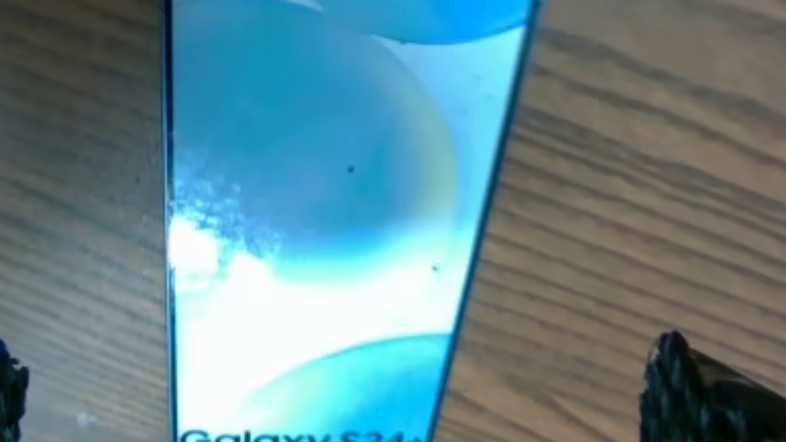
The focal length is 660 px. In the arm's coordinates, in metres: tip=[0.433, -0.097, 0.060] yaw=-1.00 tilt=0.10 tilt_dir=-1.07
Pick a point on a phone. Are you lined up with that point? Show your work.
Phone: pixel (349, 21)
Going straight down, the gripper lands at: (308, 171)
Gap right in the image ≈ 0.009 m
Gap up in the image ≈ 0.035 m
Image right, in the arm's axes = (cos(yaw), sin(yaw)) = (cos(-1.00), sin(-1.00)) = (0.540, -0.841)
Image up, in the arm's axes = (-sin(yaw), cos(yaw)) = (0.841, 0.540)
Move = gap right × image right + gap up × image up = 0.009 × (0.540, -0.841) + 0.035 × (0.841, 0.540) = (0.034, 0.011) m
Target = tip + move = (0.433, -0.097) + (0.034, 0.011) = (0.467, -0.086) m
Length of the move = √(0.034² + 0.011²) = 0.036 m
Lined up (within 0.02 m)? 0.036 ≥ 0.02, so no
